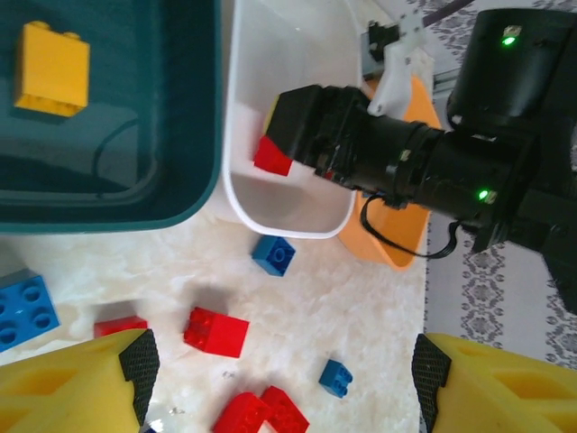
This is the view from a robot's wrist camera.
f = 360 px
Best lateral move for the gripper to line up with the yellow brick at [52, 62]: left.
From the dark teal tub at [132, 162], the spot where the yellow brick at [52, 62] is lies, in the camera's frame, 2.0 centimeters left, 4.7 centimeters up and 6.3 centimeters back.
